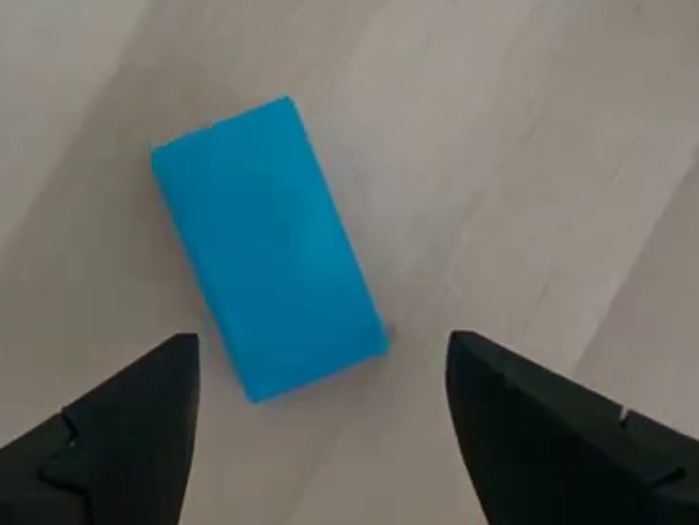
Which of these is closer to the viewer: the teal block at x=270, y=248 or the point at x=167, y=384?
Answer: the point at x=167, y=384
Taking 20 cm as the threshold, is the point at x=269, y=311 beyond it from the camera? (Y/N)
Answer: N
